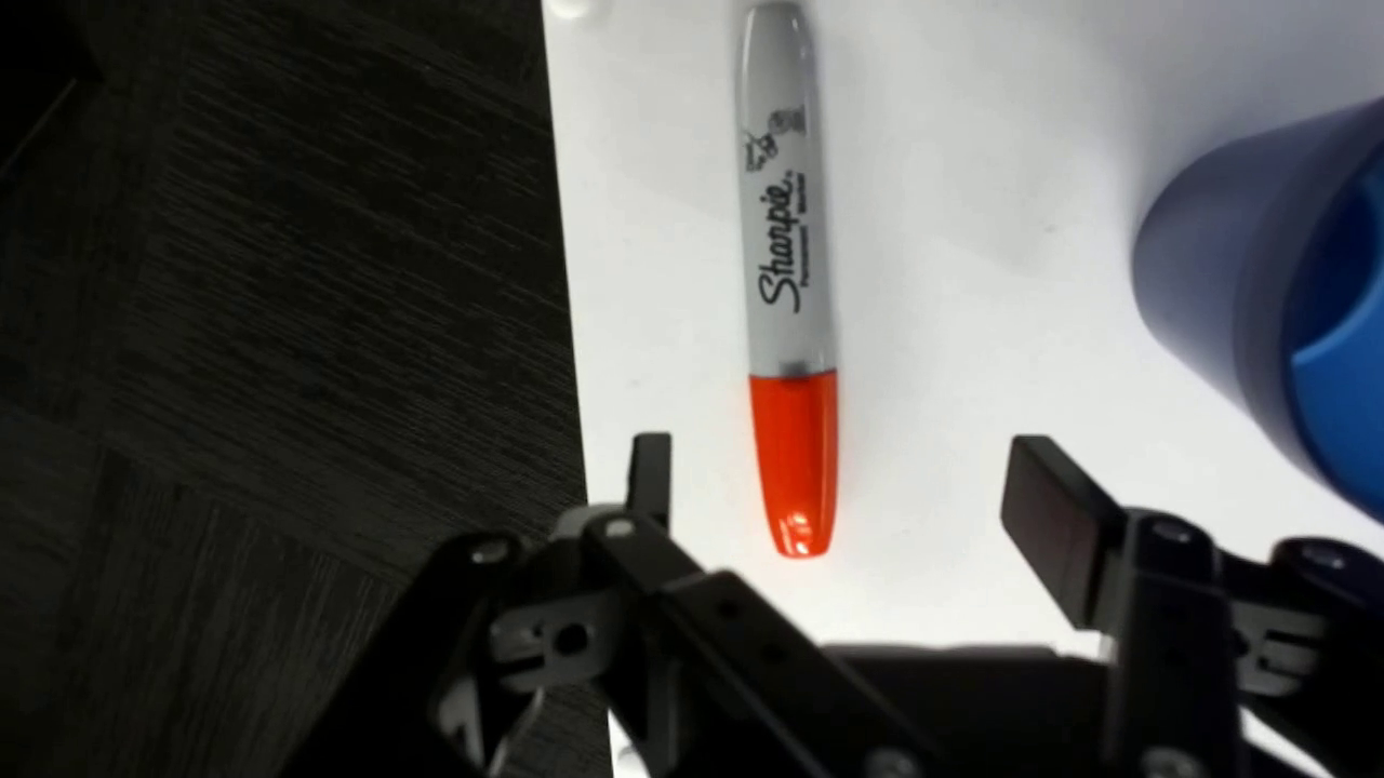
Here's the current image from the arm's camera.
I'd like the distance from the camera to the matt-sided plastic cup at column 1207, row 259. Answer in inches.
I'd say 6.0 inches.
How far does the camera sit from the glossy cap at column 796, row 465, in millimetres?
Approximately 212 millimetres.
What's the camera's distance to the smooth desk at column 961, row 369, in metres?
It's 0.207 metres away.
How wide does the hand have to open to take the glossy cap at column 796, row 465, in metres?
It's about 0.021 metres across.
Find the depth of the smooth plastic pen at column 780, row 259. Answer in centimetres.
I'd estimate 20.1 centimetres.
